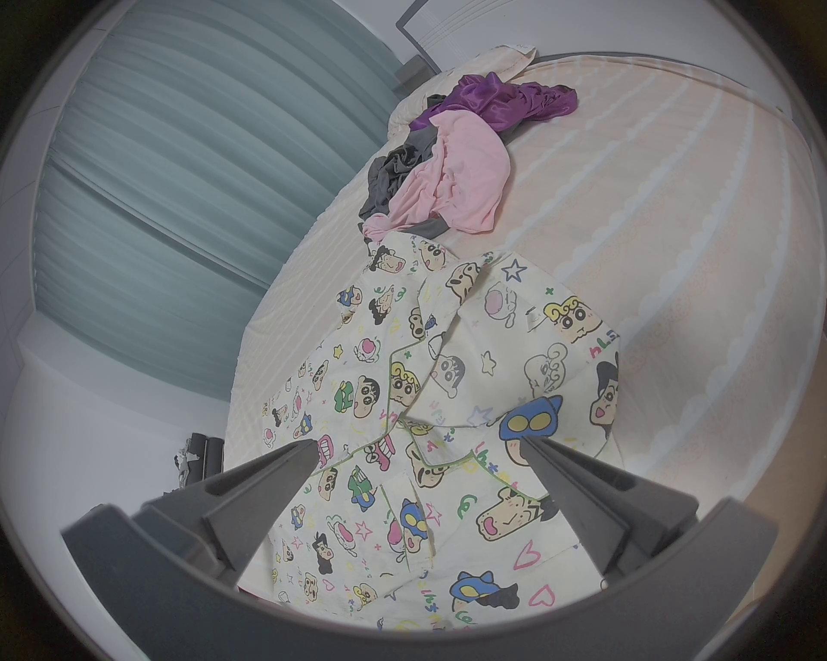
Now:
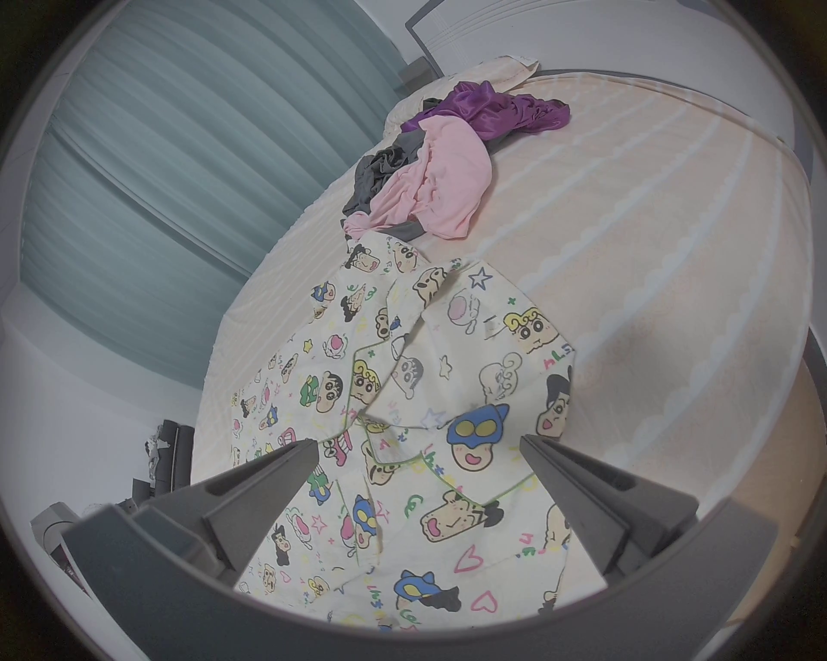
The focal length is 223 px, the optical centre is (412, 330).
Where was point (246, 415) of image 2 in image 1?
[278, 424]
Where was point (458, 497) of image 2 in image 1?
[513, 494]
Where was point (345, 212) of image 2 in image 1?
[362, 215]
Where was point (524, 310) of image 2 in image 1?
[563, 299]
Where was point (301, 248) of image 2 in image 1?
[319, 255]
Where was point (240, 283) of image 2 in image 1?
[260, 295]
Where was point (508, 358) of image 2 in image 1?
[553, 349]
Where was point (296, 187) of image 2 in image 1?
[306, 197]
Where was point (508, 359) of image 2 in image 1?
[553, 350]
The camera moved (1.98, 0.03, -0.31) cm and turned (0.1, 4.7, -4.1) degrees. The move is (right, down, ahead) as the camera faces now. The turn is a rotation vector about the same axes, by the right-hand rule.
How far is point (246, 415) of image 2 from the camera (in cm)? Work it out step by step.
Same point in image 1: (278, 424)
Lens distortion: too large to triangulate
Depth ≈ 40.9 cm
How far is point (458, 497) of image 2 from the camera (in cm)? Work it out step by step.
Same point in image 1: (513, 494)
Lens distortion: too large to triangulate
Depth ≈ 13.9 cm
